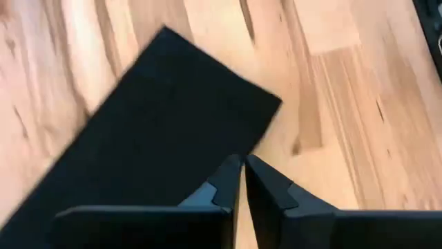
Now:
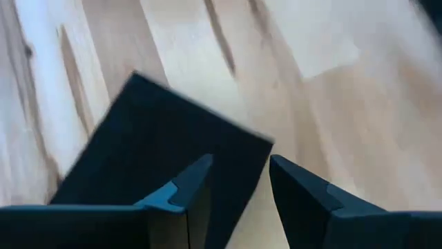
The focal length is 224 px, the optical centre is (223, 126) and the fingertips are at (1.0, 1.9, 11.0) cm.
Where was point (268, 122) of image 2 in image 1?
[278, 85]
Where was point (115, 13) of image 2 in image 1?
out of view
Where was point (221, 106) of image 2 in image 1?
[238, 66]
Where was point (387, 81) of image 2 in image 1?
[379, 66]
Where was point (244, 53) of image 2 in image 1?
[264, 24]
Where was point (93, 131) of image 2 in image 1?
[121, 74]
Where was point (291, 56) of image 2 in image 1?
[304, 33]
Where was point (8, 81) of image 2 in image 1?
[38, 18]
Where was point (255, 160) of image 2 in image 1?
[264, 114]
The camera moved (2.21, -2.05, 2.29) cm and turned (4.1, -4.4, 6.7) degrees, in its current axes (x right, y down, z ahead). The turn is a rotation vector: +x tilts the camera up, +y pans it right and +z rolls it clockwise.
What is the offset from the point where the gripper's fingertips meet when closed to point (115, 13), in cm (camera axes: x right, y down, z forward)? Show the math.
In image 1: out of view, so can't triangulate
Depth by eye ≈ 16.6 cm
Right of the camera = (x - centre x) · depth / focal length = (115 - 223) · 16.6 / 224 = -8.0 cm
Down from the camera = (y - centre y) · depth / focal length = (13 - 126) · 16.6 / 224 = -8.4 cm
Offset = (right, down, depth) - fingertips = (-8.0, -8.4, 16.6) - (1.0, 1.9, 11.0) = (-9.0, -10.3, 5.6) cm
Would closing now pinch that exact spot? no
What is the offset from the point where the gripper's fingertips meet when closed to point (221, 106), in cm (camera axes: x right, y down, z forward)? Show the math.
In image 1: (238, 66)
Lens distortion: small
With the camera's turn undone = (238, 66) rotated by (-4.1, 4.4, -6.7) degrees = (249, 80)
Disparity in x = 249 - 221 = 28 px
Pixels from centre = 249 - 223 = 26 px
Depth = (focal length · move right - pixels from centre · move ahead) / disparity = (224 · 2.21 - 26 · 2.29) / 28 = (495.04 - 59.54) / 28 = 435.5 / 28 = 15.6 cm
Right of the camera = (x - centre x) · depth / focal length = (221 - 223) · 15.6 / 224 = -0.1 cm
Down from the camera = (y - centre y) · depth / focal length = (106 - 126) · 15.6 / 224 = -1.4 cm
Offset = (right, down, depth) - fingertips = (-0.1, -1.4, 15.6) - (1.0, 1.9, 11.0) = (-1.1, -3.3, 4.6) cm
Would closing now pinch that exact spot? no
